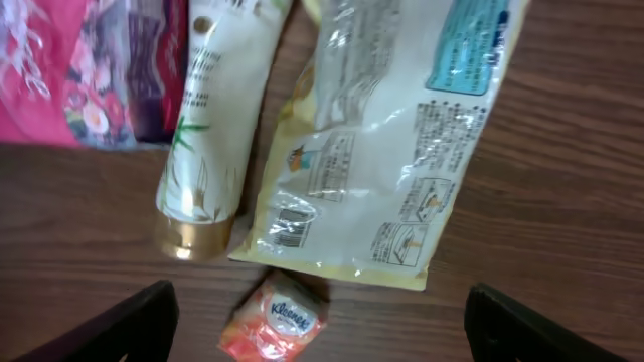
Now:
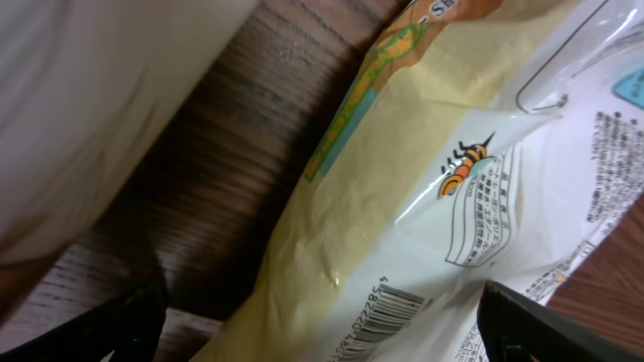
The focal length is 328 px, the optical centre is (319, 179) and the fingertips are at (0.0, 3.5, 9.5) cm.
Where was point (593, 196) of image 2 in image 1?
[415, 152]
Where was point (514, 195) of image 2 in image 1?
[354, 162]
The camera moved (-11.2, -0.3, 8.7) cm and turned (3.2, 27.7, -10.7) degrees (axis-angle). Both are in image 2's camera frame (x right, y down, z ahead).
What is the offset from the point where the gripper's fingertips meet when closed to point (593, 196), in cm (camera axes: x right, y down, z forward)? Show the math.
Match in image 1: (415, 152)
Lens distortion: small
Corrected for the turn = (415, 152) rotated by (-3.2, -27.7, 10.7) degrees = (255, 174)
Shift in x = 255 - 593 = -338 px
Pixels from centre = 255 - 319 = -64 px
Depth = (focal length * move right - pixels from centre * move ahead) / shift = (328 * (-11.2) - (-64) * 8.7) / (-338) = (-3673.6 - (-556.8)) / (-338) = -3116.8 / (-338) = 9.2 cm
Right of the camera = (x - centre x) * depth / focal length = (593 - 319) * 9.2 / 328 = 7.7 cm
Down from the camera = (y - centre y) * depth / focal length = (196 - 179) * 9.2 / 328 = 0.5 cm
From the fingertips = (right, down, depth) - fingertips = (7.7, 0.5, 9.2) - (0.0, 3.5, 9.5) = (7.7, -3.0, -0.3) cm
Would the fingertips close on that exact spot? no
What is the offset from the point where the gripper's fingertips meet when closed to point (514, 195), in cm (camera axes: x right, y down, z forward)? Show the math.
Match in image 1: (354, 162)
Lens distortion: small
Corrected for the turn = (354, 162) rotated by (-3.2, -27.7, 10.7) degrees = (191, 172)
Shift in x = 191 - 514 = -323 px
Pixels from centre = 191 - 319 = -128 px
Depth = (focal length * move right - pixels from centre * move ahead) / shift = (328 * (-11.2) - (-128) * 8.7) / (-323) = (-3673.6 - (-1113.6)) / (-323) = -2560 / (-323) = 7.9 cm
Right of the camera = (x - centre x) * depth / focal length = (514 - 319) * 7.9 / 328 = 4.7 cm
Down from the camera = (y - centre y) * depth / focal length = (195 - 179) * 7.9 / 328 = 0.4 cm
From the fingertips = (right, down, depth) - fingertips = (4.7, 0.4, 7.9) - (0.0, 3.5, 9.5) = (4.7, -3.1, -1.6) cm
Would the fingertips close on that exact spot? no
